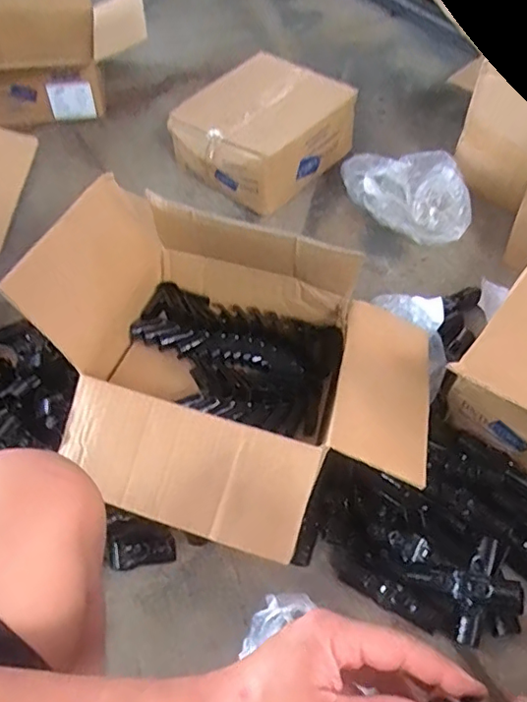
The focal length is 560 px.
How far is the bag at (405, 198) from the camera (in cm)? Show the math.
Edge pixels: (348, 195), (470, 195)
Real span ≈ 24.3 cm
Span in the image = 470 − 348 = 122 px
Depth = focal length × real span / span in the image = 560 × 24.3 / 122 = 111.5 cm
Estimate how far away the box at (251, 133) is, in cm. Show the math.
Edge pixels: (203, 181), (333, 78)
Real span ≈ 36.8 cm
Span in the image = √((333 − 203)² + (181 − 78)²) = 166 px
Depth = focal length × real span / span in the image = 560 × 36.8 / 166 = 124.1 cm
